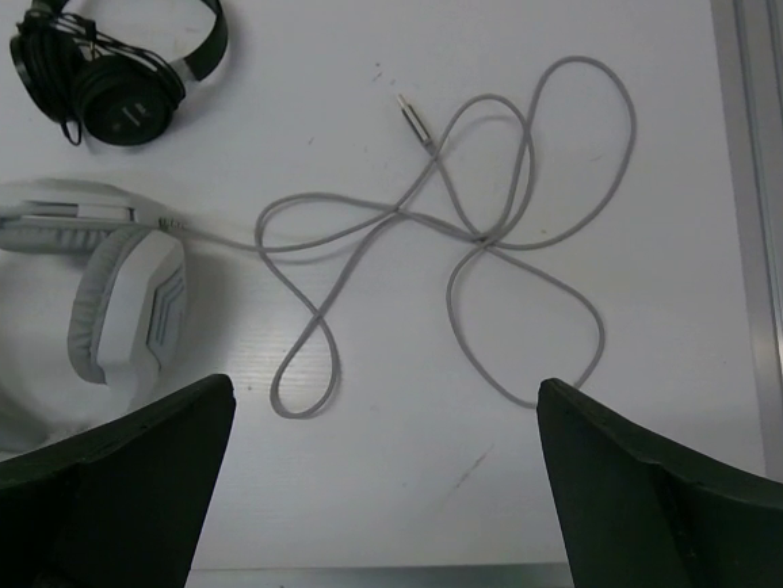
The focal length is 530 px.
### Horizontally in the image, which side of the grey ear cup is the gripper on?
right

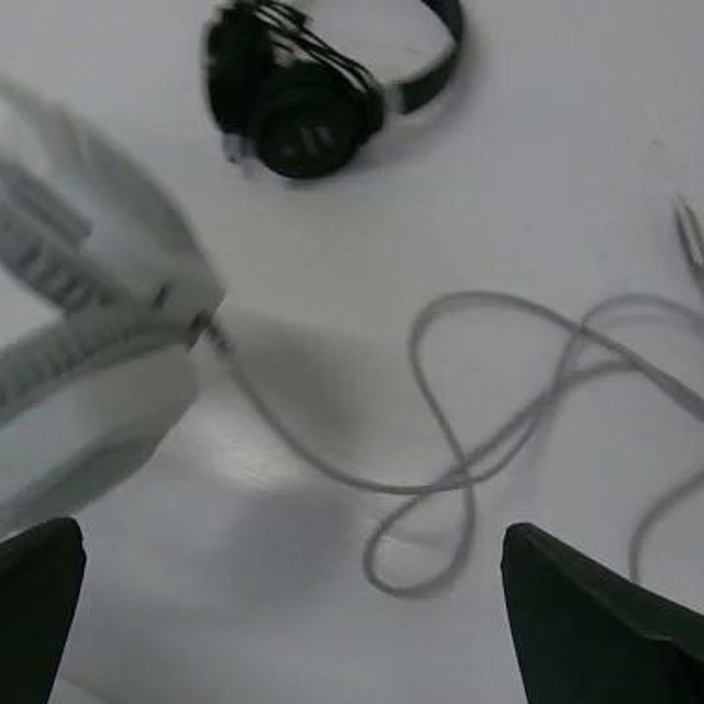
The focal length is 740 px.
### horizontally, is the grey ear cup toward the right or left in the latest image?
left

